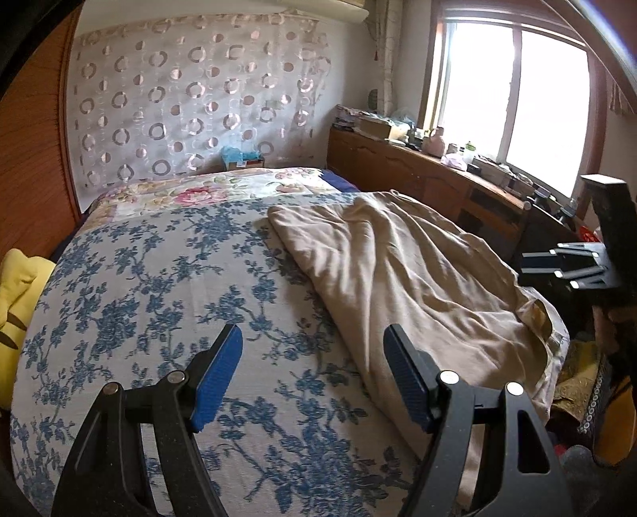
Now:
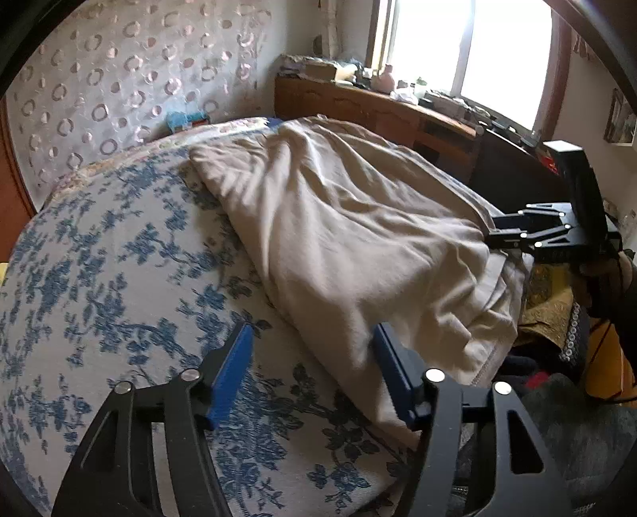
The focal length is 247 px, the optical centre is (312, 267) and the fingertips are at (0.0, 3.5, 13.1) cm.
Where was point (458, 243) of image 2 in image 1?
[516, 343]
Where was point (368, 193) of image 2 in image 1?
[444, 288]
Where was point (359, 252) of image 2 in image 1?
[444, 354]
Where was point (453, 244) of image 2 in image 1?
[513, 345]
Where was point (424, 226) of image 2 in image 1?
[491, 328]
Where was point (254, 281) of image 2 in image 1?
[351, 371]
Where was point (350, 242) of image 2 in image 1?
[436, 343]
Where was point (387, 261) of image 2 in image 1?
[466, 365]
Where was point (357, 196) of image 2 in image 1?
[436, 292]
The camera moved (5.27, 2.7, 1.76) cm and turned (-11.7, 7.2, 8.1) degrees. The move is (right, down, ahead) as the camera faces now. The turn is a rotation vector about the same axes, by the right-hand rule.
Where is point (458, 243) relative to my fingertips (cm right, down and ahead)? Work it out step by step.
In image 1: (516, 343)
Lens distortion: too large to triangulate
Estimated depth ≈ 16.3 cm
Right of the camera ≈ 11.1 cm
Down from the camera ≈ -1.8 cm
Offset = (right, down, depth) − fingertips = (11.1, -1.8, 16.3) − (0.0, 3.5, 13.1) = (11.1, -5.3, 3.2) cm
Would closing now pinch that exact spot? no
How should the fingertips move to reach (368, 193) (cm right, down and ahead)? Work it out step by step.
In image 1: (444, 288)
Lens distortion: too large to triangulate
Estimated depth ≈ 23.7 cm
Right of the camera ≈ 5.7 cm
Down from the camera ≈ -7.5 cm
Offset = (right, down, depth) − fingertips = (5.7, -7.5, 23.7) − (0.0, 3.5, 13.1) = (5.7, -11.0, 10.6) cm
Would closing now pinch that exact spot? no
